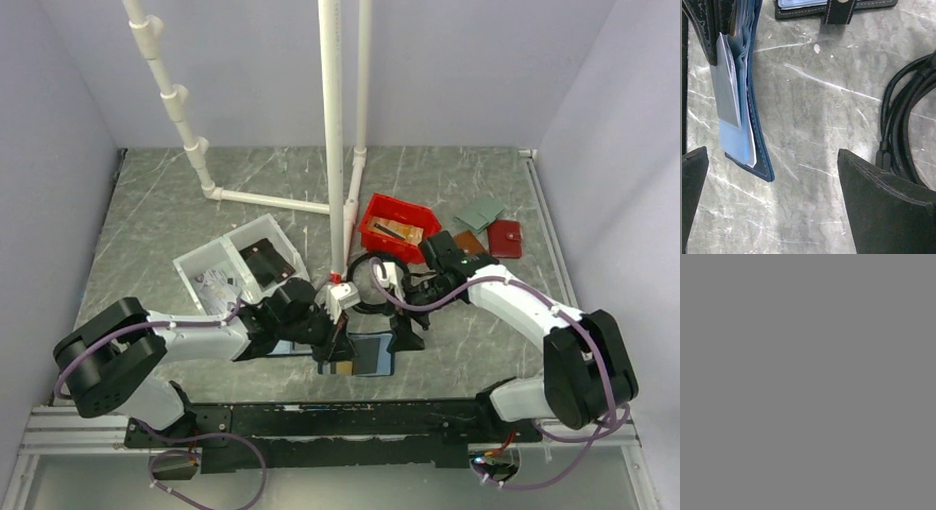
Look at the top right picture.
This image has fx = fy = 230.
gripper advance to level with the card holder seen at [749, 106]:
12 millimetres
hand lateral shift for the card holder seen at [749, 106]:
12 millimetres left
